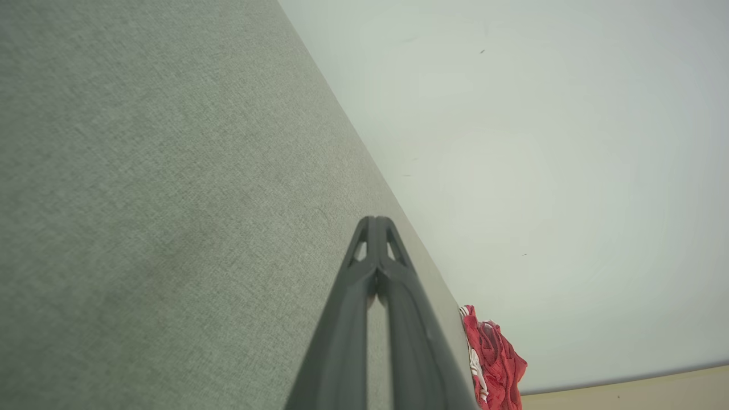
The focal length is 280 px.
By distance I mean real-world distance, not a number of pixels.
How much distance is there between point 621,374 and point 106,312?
70.72 inches

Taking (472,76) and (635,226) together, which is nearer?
(472,76)

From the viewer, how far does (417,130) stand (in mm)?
624

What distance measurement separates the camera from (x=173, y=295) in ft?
0.433

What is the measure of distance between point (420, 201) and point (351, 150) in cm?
39.8

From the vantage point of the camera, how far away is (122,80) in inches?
5.42

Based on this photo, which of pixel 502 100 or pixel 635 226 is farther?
pixel 635 226

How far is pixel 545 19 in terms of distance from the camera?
487 mm

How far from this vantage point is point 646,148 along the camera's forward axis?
0.596 metres

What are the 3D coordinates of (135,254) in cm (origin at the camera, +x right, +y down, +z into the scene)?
(-10.7, 1.8, 12.3)

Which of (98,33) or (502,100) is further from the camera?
(502,100)

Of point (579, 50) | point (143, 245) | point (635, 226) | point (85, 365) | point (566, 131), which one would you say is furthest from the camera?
point (635, 226)

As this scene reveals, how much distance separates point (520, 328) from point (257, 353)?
113.0 centimetres

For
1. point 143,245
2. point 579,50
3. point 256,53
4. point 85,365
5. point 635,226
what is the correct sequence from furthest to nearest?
point 635,226, point 579,50, point 256,53, point 143,245, point 85,365

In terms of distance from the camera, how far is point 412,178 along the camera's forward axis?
695mm

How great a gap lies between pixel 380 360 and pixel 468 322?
1.459 ft

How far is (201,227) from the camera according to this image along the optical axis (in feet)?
0.500

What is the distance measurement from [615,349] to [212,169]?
1535 mm

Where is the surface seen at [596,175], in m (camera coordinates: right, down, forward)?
(0.565, -0.099, 0.651)

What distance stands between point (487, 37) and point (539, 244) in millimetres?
573

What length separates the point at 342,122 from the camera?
0.388 metres

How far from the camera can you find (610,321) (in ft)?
3.132

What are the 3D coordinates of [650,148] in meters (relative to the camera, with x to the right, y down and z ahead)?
(0.652, -0.154, 0.595)
